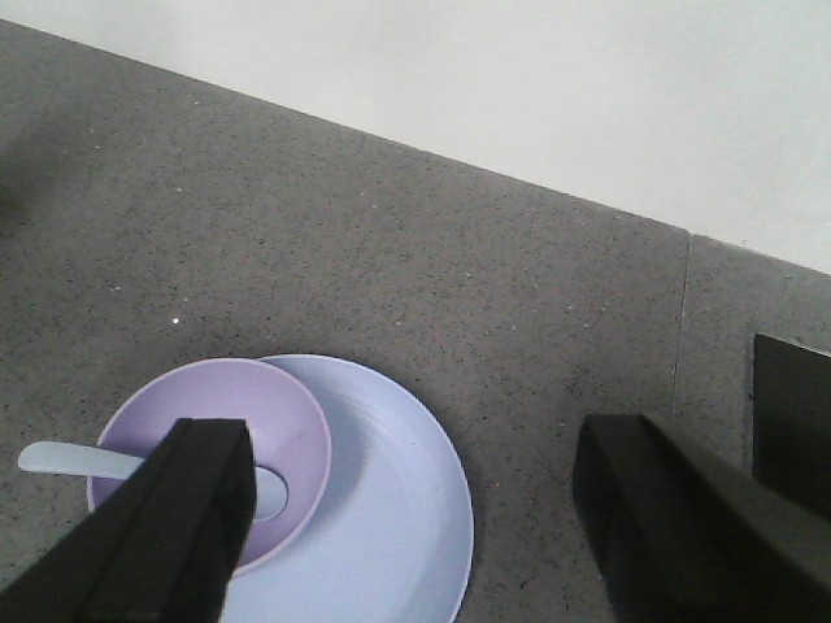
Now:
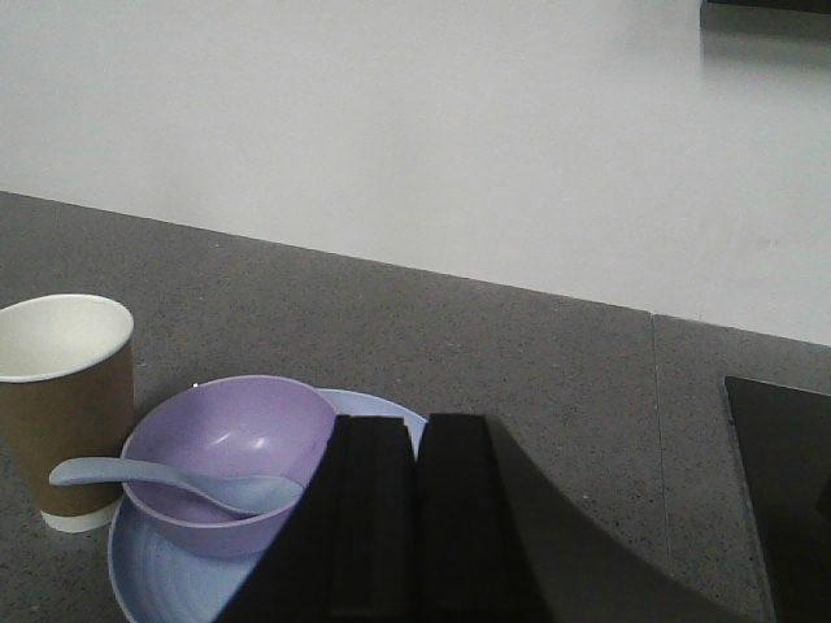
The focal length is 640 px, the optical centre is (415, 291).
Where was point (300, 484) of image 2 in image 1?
[282, 478]
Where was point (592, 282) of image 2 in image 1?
[630, 192]
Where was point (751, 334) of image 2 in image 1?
[796, 268]
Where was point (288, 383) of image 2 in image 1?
[271, 371]
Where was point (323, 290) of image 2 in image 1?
[320, 182]
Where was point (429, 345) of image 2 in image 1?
[434, 273]
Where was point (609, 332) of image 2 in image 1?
[638, 261]
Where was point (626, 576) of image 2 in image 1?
on the gripper
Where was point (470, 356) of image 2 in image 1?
[479, 291]
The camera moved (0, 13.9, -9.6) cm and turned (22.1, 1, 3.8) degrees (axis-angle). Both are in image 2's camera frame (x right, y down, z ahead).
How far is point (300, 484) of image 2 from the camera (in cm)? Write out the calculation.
In image 1: (282, 478)
Lens distortion: small
Corrected for the turn = (282, 478) rotated by (-22.1, -1, -3.8) degrees = (264, 812)
Shift in y = 812 - 484 = 328 px
Pixels from centre = 812 - 291 = 521 px
Depth = (focal length * move down - pixels from centre * move ahead) / shift = (640 * 13.9 - 521 * (-9.6)) / 328 = (8896 - (-5001.6)) / 328 = 13897.6 / 328 = 42.4 cm
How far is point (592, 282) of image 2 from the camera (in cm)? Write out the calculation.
In image 1: (630, 192)
Lens distortion: small
Corrected for the turn = (630, 192) rotated by (-22.1, -1, -3.8) degrees = (621, 428)
Shift in y = 428 - 282 = 146 px
Pixels from centre = 428 - 291 = 137 px
Depth = (focal length * move down - pixels from centre * move ahead) / shift = (640 * 13.9 - 137 * (-9.6)) / 146 = (8896 - (-1315.2)) / 146 = 10211.2 / 146 = 69.9 cm
